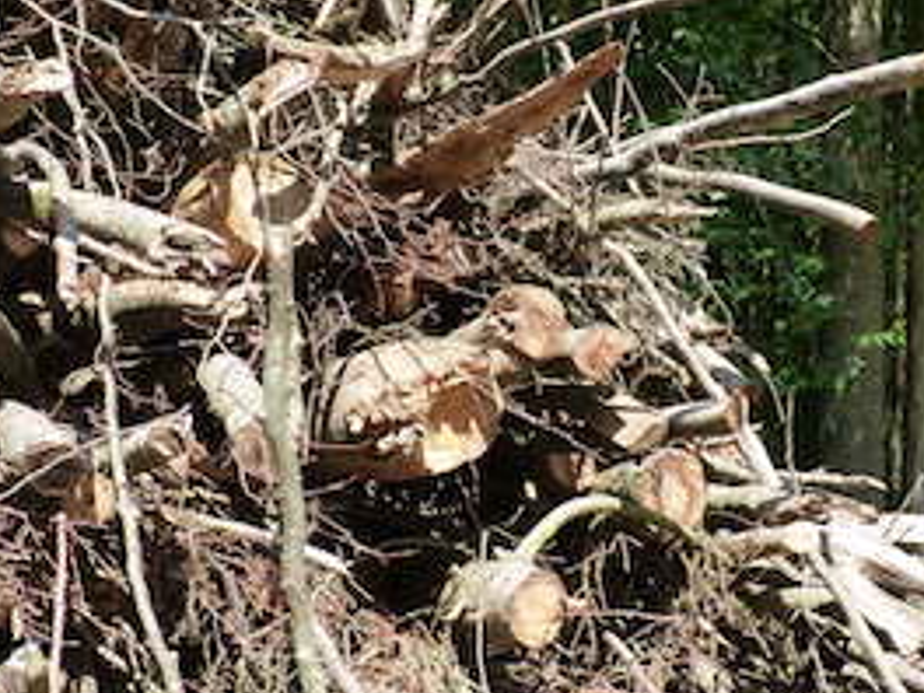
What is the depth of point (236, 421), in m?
3.394
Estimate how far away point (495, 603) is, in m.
3.570
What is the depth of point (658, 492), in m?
4.016
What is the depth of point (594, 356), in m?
3.828
